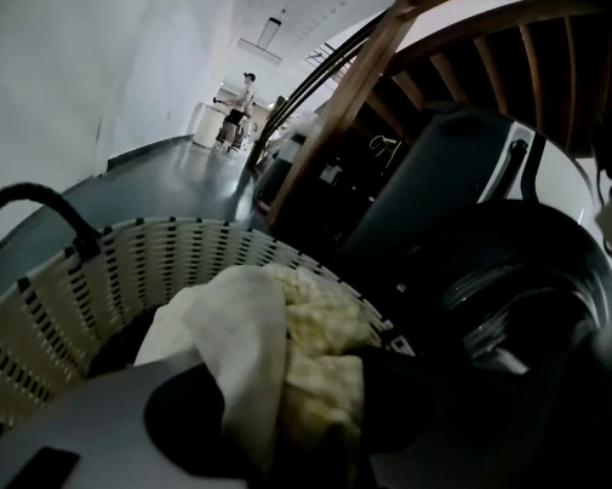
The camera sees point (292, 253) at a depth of thirty centimetres.
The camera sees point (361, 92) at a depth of ninety-four centimetres.
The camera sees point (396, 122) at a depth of one hundred thirty-three centimetres.
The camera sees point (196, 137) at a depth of two hundred seventy-two centimetres.
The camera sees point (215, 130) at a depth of two hundred seventy-seven centimetres.
